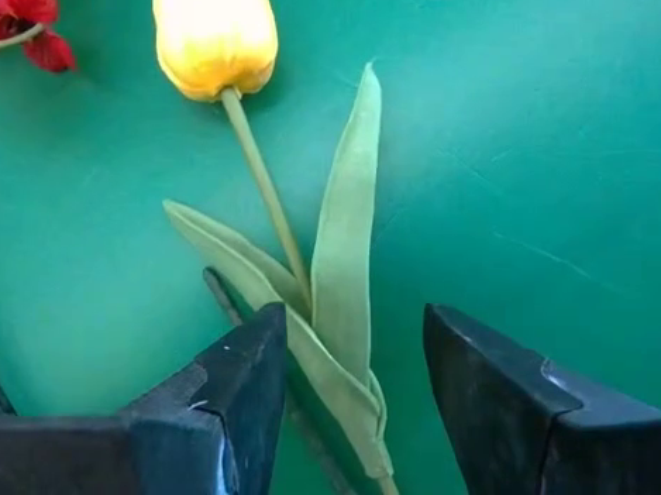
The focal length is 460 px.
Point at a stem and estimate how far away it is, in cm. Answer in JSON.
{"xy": [229, 95], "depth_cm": 12.6}
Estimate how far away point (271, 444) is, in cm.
8.6
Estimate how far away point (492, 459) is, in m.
0.073
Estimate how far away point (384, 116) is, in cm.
13.8
